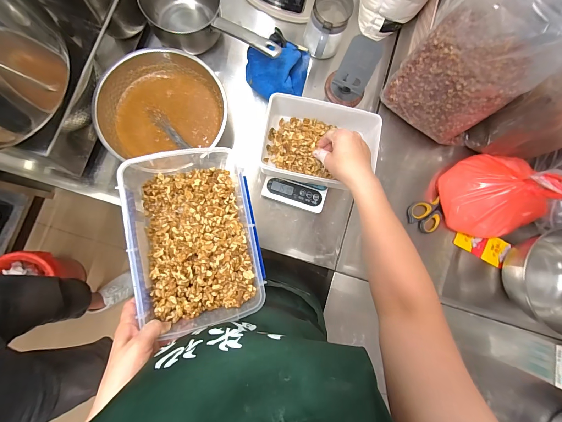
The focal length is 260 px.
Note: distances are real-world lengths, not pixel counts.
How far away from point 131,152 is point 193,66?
0.693ft

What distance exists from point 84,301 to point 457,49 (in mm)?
1373

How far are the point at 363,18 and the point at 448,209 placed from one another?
1.580 feet

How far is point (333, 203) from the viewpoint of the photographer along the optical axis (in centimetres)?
58.9

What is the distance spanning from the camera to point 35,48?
377mm

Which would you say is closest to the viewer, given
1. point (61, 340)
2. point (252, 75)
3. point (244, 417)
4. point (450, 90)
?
point (244, 417)

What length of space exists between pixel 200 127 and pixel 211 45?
20.6cm

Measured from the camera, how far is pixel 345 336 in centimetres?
57.1

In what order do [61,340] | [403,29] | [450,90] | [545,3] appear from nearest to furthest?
[545,3] < [450,90] < [403,29] < [61,340]

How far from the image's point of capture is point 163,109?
53.2 cm

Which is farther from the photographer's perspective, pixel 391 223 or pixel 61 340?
pixel 61 340

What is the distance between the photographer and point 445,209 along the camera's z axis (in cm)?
59.8

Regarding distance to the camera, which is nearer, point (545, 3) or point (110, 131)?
point (545, 3)

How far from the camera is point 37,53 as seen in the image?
15.00 inches

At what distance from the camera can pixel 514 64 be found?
0.479 metres

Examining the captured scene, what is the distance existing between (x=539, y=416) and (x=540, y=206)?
493 mm

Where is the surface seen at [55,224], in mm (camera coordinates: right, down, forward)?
(-1111, 66, 1298)

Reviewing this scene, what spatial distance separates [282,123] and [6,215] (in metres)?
1.360

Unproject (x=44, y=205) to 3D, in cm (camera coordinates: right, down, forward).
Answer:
(-115.4, -2.5, 128.6)

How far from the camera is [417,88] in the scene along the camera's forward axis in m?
0.535

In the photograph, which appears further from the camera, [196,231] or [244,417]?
[196,231]

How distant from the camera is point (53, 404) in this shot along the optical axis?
647mm

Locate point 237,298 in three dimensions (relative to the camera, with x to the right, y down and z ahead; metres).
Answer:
(-0.067, 0.133, 0.403)
